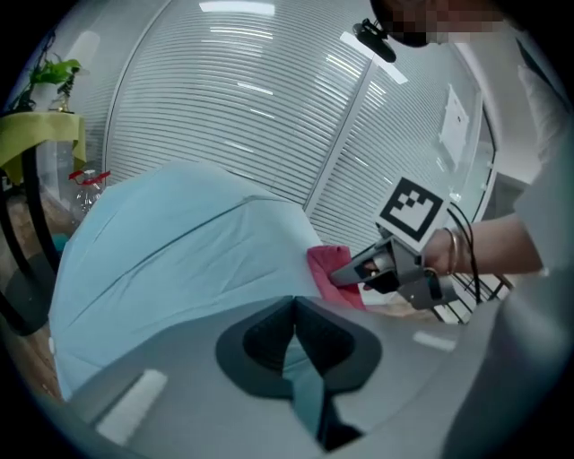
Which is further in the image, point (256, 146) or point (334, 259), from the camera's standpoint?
point (256, 146)

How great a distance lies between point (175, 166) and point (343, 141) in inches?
22.09

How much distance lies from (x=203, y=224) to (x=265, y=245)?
3.57 inches

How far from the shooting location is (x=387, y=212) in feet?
0.43

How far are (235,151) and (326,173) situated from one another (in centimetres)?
36.9

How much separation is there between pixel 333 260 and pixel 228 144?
54.0 cm

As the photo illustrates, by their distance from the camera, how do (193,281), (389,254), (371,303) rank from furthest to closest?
(371,303)
(389,254)
(193,281)

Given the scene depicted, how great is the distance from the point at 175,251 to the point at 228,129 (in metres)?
0.51

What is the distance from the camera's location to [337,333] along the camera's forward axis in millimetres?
59

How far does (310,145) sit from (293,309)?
55.6 cm

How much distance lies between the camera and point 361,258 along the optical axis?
0.17 meters

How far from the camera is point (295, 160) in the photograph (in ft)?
1.66

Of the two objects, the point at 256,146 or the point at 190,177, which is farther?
the point at 256,146

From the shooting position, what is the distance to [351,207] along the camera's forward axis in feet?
2.03

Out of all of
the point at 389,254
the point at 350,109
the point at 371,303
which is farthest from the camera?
the point at 371,303

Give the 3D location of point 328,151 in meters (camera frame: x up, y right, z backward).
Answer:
(0.315, 0.160, -0.494)

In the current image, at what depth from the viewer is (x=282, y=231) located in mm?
225

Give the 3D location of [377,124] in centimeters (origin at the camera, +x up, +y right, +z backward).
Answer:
(46.0, 38.7, -44.4)

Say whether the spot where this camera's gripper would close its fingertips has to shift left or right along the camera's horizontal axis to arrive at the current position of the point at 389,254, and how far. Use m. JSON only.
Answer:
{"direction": "right", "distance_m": 0.118}

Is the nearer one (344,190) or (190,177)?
(190,177)

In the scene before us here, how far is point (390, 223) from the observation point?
0.13 m

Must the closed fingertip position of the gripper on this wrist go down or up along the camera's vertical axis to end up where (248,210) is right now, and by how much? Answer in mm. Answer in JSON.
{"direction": "up", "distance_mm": 83}

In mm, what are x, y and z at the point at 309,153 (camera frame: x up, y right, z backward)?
(299, 83, -497)

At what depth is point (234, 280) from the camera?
0.14m

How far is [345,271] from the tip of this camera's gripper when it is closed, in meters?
0.10

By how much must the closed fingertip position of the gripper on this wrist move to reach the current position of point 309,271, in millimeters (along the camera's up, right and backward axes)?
(-15, 25, -99)

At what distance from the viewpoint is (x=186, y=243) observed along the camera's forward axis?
142 millimetres
